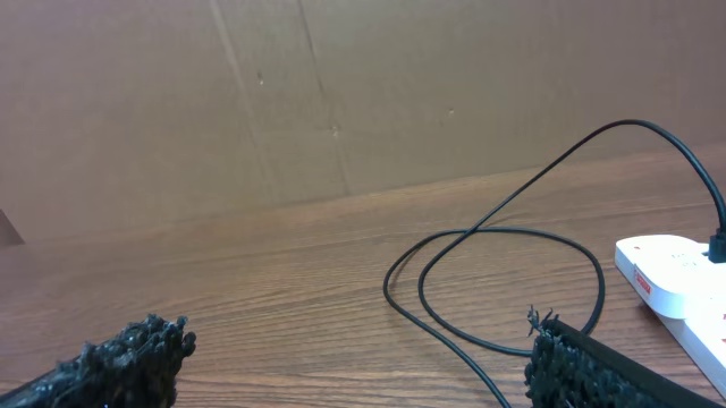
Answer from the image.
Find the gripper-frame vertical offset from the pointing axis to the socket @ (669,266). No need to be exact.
8 centimeters down.
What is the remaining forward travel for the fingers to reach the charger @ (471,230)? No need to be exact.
33 centimeters.
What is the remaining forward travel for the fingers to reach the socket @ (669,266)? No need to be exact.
15 centimeters.
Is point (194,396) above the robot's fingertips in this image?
No.
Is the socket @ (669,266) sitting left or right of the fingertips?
Right.
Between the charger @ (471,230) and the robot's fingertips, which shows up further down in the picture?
The robot's fingertips.
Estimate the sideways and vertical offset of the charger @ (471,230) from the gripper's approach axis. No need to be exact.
14 centimeters right; 15 centimeters down.
